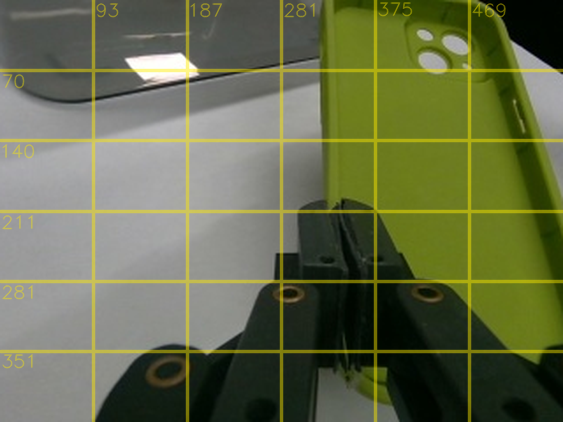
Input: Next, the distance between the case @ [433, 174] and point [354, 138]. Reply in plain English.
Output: They're about 0.028 meters apart.
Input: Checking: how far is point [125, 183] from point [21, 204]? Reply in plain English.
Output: Around 0.034 meters, point to point.
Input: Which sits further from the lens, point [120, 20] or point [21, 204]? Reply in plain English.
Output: Farther: point [120, 20]
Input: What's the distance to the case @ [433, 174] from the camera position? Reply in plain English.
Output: The camera is 0.121 meters from the case @ [433, 174].
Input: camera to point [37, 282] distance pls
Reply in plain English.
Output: That's 0.115 meters.
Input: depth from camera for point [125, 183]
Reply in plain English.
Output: Estimated at 0.147 meters.
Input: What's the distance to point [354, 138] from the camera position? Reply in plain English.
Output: The camera is 0.127 meters from point [354, 138].
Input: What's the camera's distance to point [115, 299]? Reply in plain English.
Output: Roughly 0.119 meters from the viewpoint.
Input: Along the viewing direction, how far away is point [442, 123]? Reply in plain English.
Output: 0.133 meters from the camera.
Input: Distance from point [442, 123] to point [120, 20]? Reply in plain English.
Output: Around 0.184 meters.
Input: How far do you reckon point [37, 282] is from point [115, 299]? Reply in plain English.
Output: ~0.022 meters
